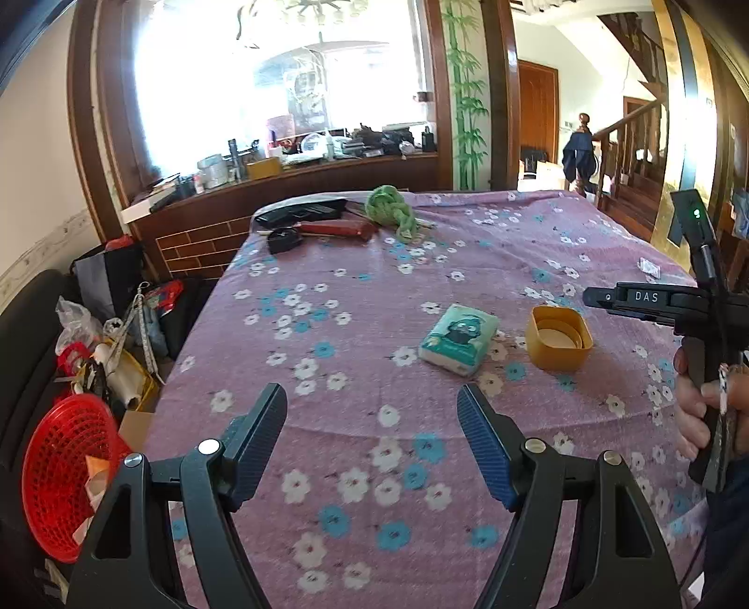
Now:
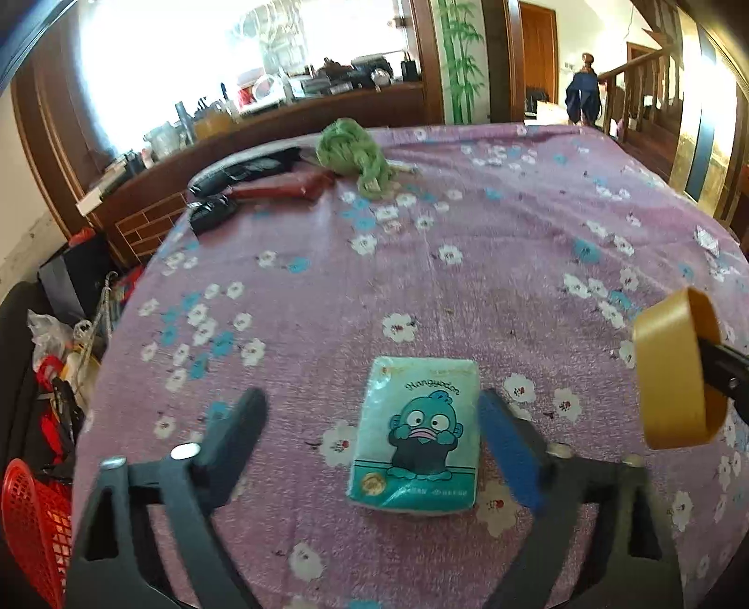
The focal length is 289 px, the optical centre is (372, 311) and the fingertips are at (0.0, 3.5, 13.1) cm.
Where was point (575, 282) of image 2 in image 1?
[531, 291]
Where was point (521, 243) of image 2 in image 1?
[500, 271]
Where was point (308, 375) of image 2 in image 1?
[381, 327]
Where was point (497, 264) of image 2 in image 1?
[485, 281]
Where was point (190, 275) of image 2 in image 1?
[276, 277]
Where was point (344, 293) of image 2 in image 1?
[397, 292]
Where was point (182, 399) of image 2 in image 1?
[291, 343]
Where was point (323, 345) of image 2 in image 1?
[388, 314]
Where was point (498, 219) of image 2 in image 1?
[487, 258]
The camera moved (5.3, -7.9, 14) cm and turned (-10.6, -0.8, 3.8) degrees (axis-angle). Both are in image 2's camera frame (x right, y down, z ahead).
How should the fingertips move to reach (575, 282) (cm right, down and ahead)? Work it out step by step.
Same point in image 1: (531, 291)
Lens distortion: noticeable, but triangulation still works here
With the camera's turn undone = (531, 291) rotated by (10.6, 0.8, -3.8) degrees = (538, 224)
Parallax in y = 224 − 282 = -58 px
Pixels from centre = 224 − 311 = -87 px
Depth = (focal length × move down − pixels from centre × move ahead) / parallax = (289 × (-7.9) − (-87) × 14) / (-58) = (-2283.1 − (-1218)) / (-58) = -1065.1 / (-58) = 18.4 cm
Right of the camera ≈ 15.8 cm
Down from the camera ≈ -2.3 cm
Offset = (right, down, depth) − fingertips = (15.8, -2.3, 18.4) − (0.0, 3.5, 13.1) = (15.8, -5.8, 5.3) cm
Would the fingertips close on that exact spot? no
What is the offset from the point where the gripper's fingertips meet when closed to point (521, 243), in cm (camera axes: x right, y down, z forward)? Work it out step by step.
Same point in image 1: (500, 271)
Lens distortion: noticeable, but triangulation still works here
With the camera's turn undone = (500, 271) rotated by (10.6, 0.8, -3.8) degrees = (506, 205)
Parallax in y = 205 − 243 = -38 px
Pixels from centre = 205 − 311 = -106 px
Depth = (focal length × move down − pixels from centre × move ahead) / parallax = (289 × (-7.9) − (-106) × 14) / (-38) = (-2283.1 − (-1484)) / (-38) = -799.1 / (-38) = 21.0 cm
Right of the camera ≈ 12.2 cm
Down from the camera ≈ -5.6 cm
Offset = (right, down, depth) − fingertips = (12.2, -5.6, 21.0) − (0.0, 3.5, 13.1) = (12.2, -9.1, 7.9) cm
Would the fingertips close on that exact spot? no
